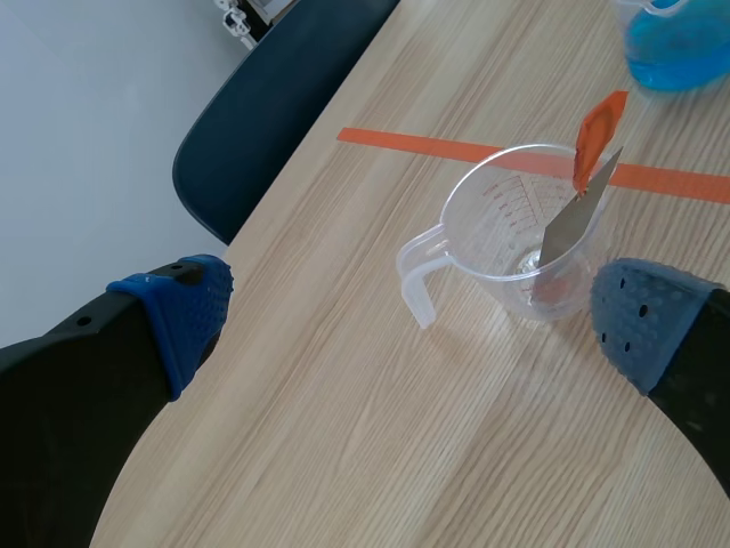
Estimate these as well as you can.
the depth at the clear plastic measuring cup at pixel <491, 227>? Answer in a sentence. The distance between the lens and the clear plastic measuring cup at pixel <491, 227> is 31.7 cm.
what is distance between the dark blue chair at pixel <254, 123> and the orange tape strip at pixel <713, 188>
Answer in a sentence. The real-world distance between the dark blue chair at pixel <254, 123> and the orange tape strip at pixel <713, 188> is approximately 55.5 cm.
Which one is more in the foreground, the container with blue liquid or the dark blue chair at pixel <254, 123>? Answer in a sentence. Of the container with blue liquid and the dark blue chair at pixel <254, 123>, the shallower in depth is the container with blue liquid.
